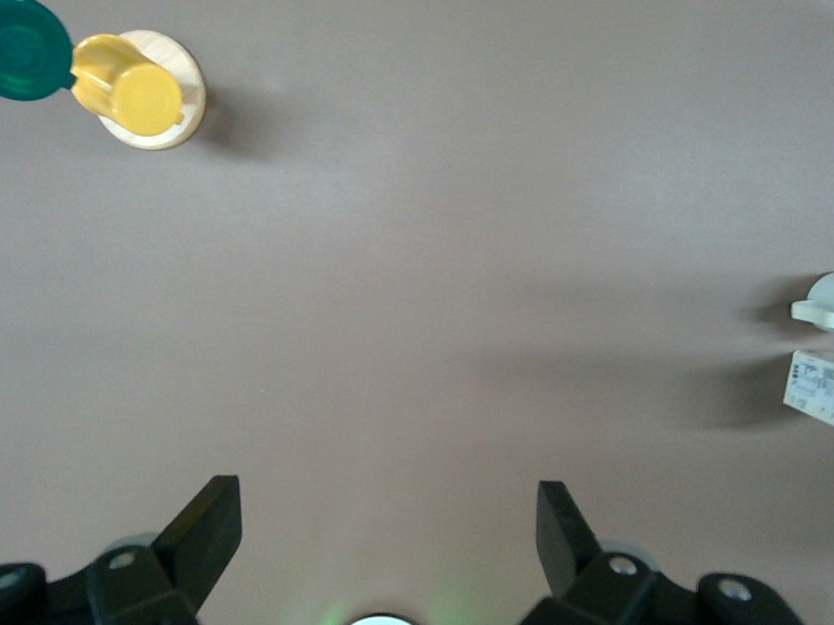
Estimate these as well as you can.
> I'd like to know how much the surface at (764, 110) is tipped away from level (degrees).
0°
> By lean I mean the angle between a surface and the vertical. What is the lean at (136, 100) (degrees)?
42°
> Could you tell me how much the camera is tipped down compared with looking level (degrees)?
79°
